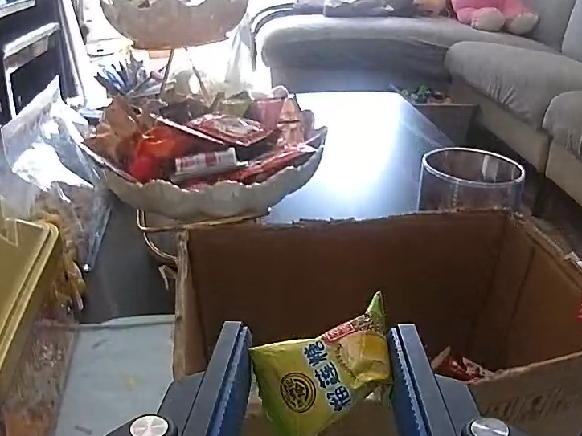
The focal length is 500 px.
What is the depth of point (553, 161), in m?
1.317
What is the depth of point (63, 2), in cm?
214.8
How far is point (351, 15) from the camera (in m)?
2.017
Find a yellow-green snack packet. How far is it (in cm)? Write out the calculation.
Location: (308, 381)
Endpoints: (264, 410), (388, 355)
Apparent size = √((388 - 264)² + (410 - 355)²) = 136 px
Physical size ≈ 3.1 cm
Depth = focal length · physical size / apparent size = 500 · 3.1 / 136 = 11.4 cm
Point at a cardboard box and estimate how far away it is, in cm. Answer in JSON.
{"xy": [482, 283], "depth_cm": 36.3}
